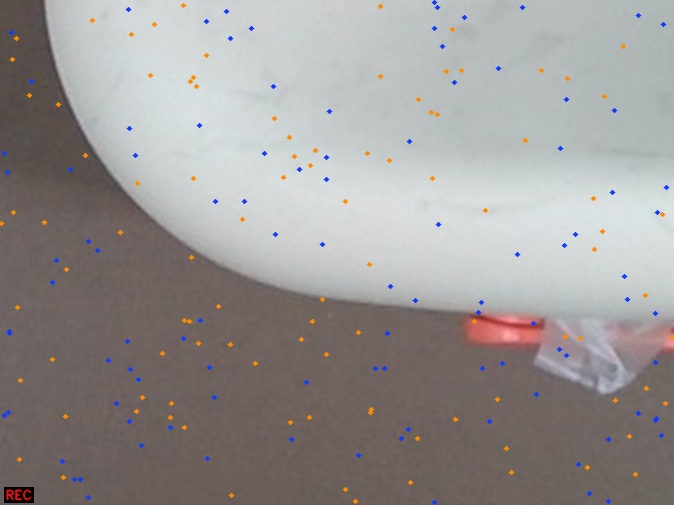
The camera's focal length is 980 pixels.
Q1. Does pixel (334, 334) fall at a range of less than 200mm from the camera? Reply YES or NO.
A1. NO.

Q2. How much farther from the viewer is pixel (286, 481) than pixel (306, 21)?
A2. 186mm.

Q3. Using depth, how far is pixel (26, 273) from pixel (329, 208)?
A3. 199mm.

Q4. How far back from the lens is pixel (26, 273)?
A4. 324mm.

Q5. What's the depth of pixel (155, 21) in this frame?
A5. 149mm.

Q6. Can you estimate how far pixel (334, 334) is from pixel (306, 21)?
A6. 195mm.

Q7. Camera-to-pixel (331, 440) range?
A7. 337mm.

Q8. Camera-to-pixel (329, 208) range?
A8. 154mm.

